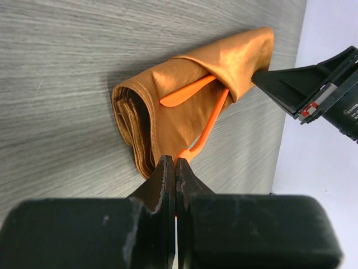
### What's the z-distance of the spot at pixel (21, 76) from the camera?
10.8 cm.

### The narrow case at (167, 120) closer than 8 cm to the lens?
No.

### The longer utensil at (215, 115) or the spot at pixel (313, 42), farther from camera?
The spot at pixel (313, 42).

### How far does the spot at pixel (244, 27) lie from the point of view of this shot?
28.4 cm.

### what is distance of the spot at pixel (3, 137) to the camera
10.7 cm.

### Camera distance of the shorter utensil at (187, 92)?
18.6 cm.

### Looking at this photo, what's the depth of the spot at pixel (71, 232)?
3.1 cm.

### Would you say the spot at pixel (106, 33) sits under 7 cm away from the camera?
No.

